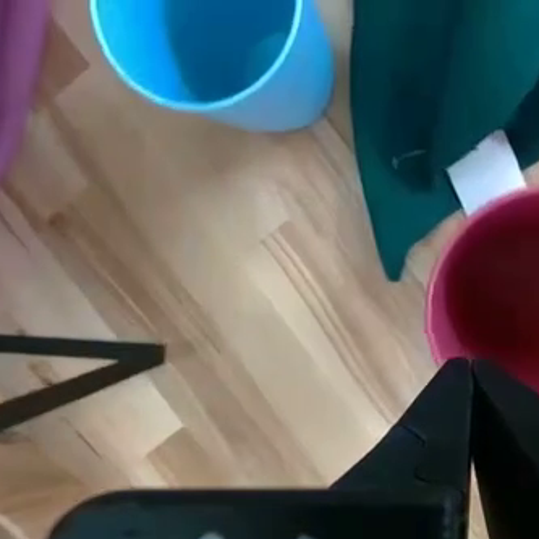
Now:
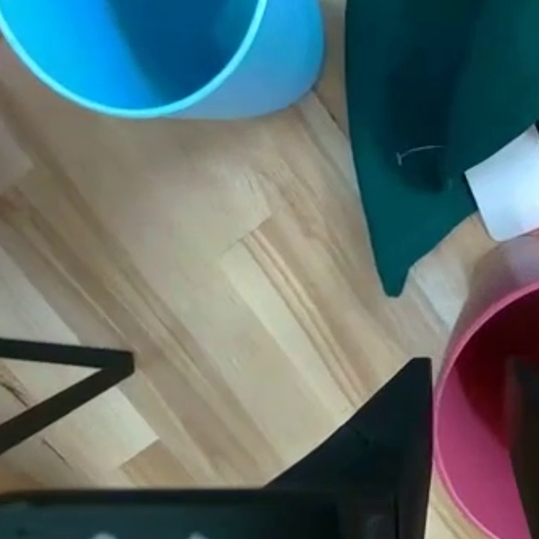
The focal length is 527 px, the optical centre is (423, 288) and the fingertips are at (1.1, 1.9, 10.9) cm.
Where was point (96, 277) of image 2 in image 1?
[136, 280]
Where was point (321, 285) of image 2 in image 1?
[331, 278]
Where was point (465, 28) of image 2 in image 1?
[444, 54]
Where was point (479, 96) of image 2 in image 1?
[458, 104]
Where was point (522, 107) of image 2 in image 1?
[490, 112]
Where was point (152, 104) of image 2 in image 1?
[197, 100]
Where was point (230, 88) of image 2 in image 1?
[260, 99]
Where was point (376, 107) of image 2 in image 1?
[376, 122]
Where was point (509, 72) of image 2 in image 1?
[479, 83]
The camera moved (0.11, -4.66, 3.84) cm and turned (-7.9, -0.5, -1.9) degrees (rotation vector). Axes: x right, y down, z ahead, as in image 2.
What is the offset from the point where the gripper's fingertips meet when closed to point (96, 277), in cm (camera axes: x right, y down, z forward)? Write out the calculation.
Match in image 1: (136, 280)
Lens distortion: small
Corrected for the turn = (136, 280) rotated by (7.9, 0.5, 1.9) degrees = (140, 197)
Shift in y = 197 - 277 = -80 px
Pixels from centre = 197 - 288 = -91 px
Depth = (focal length × move down - pixels from centre × move ahead) / shift = (527 × (-4.66) - (-91) × 3.84) / (-80) = (-2455.82 - (-349.44)) / (-80) = -2106.38 / (-80) = 26.3 cm
Right of the camera ≈ -16.5 cm
Down from the camera ≈ -0.6 cm
From the fingertips = (right, down, depth) - fingertips = (-16.5, -0.6, 26.3) - (1.1, 1.9, 10.9) = (-17.6, -2.5, 15.4) cm
Is that point where the fingertips would close? no
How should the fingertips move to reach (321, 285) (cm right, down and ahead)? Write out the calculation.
Match in image 1: (331, 278)
Lens distortion: small
Corrected for the turn = (331, 278) rotated by (7.9, 0.5, 1.9) degrees = (336, 202)
Shift in y = 202 - 285 = -83 px
Pixels from centre = 202 - 288 = -86 px
Depth = (focal length × move down - pixels from centre × move ahead) / shift = (527 × (-4.66) - (-86) × 3.84) / (-83) = (-2455.82 - (-330.24)) / (-83) = -2125.58 / (-83) = 25.6 cm
Right of the camera = (x - centre x) × depth / focal length = (321 - 423) × 25.6 / 527 = -5.0 cm
Down from the camera = (y - centre y) × depth / focal length = (285 - 288) × 25.6 / 527 = -0.1 cm
From the fingertips = (right, down, depth) - fingertips = (-5.0, -0.1, 25.6) - (1.1, 1.9, 10.9) = (-6.1, -2.0, 14.7) cm
Is that point where the fingertips would close? no
